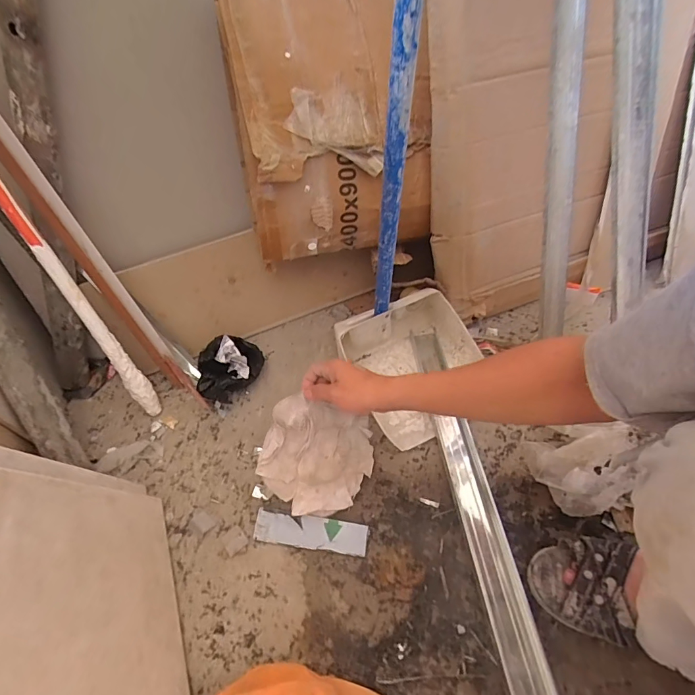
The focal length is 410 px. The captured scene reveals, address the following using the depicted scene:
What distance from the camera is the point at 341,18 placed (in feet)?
2.074

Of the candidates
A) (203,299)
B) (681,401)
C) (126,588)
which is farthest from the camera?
(203,299)

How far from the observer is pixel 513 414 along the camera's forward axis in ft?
1.366

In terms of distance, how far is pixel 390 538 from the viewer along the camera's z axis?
22.63 inches

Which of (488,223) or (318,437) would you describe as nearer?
(318,437)

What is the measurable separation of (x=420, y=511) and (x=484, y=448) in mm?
143

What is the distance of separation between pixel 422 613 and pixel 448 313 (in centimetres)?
47.0

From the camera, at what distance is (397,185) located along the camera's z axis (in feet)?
1.626

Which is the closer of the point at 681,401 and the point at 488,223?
the point at 681,401

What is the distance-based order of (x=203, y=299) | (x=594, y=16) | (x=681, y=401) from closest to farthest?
(x=681, y=401)
(x=594, y=16)
(x=203, y=299)

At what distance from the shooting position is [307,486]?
1.895ft

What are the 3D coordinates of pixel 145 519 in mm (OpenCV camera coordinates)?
(-278, 237, 565)

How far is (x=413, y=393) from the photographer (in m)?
0.468

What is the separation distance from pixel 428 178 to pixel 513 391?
43.3 cm

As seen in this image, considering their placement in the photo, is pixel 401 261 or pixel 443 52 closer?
pixel 443 52

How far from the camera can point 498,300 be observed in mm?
770

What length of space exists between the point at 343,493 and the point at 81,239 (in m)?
0.537

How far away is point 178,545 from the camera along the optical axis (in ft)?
1.908

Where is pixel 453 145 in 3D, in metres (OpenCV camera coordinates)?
(0.161, -0.306, 0.615)

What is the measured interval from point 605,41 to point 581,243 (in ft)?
1.036

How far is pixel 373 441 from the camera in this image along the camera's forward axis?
25.85 inches

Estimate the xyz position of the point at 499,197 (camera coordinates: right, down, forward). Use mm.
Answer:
(248, -245, 662)

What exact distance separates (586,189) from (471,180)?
24.1 centimetres
